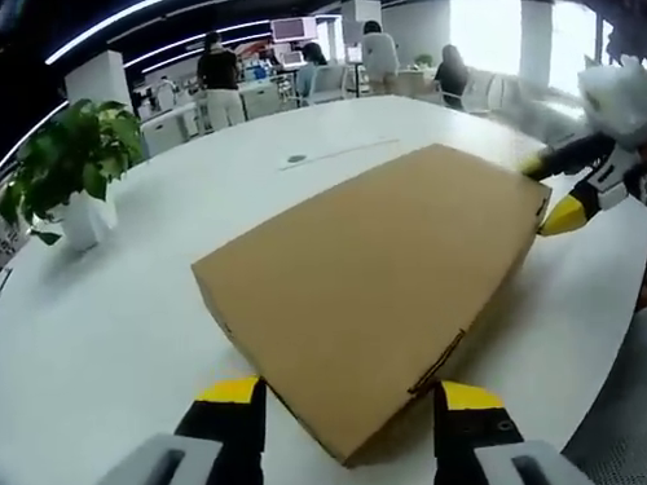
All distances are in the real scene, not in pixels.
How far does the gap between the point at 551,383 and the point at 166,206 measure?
63.8cm

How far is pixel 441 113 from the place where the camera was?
2.615 feet

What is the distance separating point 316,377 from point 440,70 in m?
3.202

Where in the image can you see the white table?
[106,335]

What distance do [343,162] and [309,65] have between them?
2.277 m

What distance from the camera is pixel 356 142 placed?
0.585m

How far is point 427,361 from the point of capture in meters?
0.099

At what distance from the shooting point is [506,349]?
178 mm

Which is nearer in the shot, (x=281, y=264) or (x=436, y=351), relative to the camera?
(x=436, y=351)

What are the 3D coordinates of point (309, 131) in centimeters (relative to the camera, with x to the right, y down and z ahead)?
(-4.2, -30.4, 70.3)

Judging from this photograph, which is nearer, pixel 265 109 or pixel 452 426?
pixel 452 426

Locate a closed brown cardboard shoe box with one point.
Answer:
[372,269]

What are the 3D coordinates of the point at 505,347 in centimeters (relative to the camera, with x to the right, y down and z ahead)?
(15.2, 8.8, 18.0)

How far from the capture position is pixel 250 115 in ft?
8.709

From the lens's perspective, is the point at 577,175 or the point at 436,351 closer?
the point at 436,351

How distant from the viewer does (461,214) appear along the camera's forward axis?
0.180 meters

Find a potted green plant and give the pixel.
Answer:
[67, 167]

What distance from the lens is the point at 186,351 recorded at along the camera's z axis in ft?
0.736

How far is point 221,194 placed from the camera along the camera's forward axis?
0.470 m

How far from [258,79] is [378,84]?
3.013 metres
